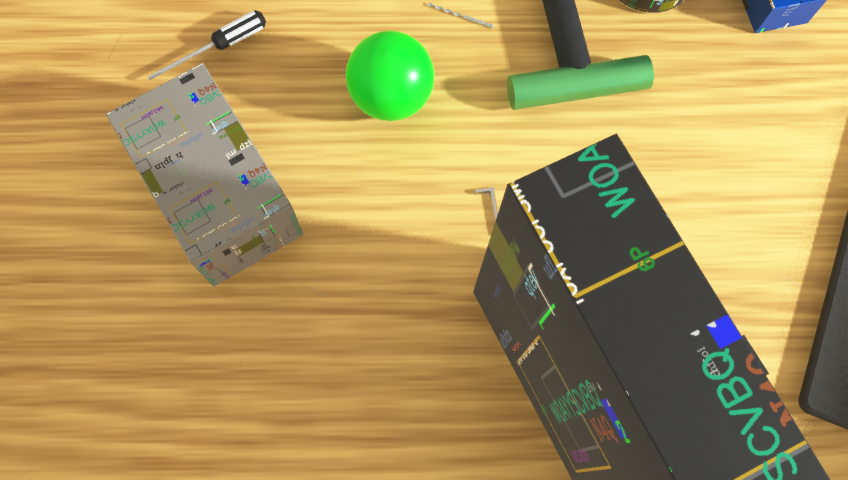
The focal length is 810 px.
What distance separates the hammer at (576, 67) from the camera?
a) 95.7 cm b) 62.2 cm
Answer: b
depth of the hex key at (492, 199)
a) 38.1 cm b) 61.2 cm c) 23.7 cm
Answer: b
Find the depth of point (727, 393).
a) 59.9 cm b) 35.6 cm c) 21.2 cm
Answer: b
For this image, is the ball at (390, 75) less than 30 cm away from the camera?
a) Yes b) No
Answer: b
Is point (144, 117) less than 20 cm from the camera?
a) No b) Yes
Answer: a
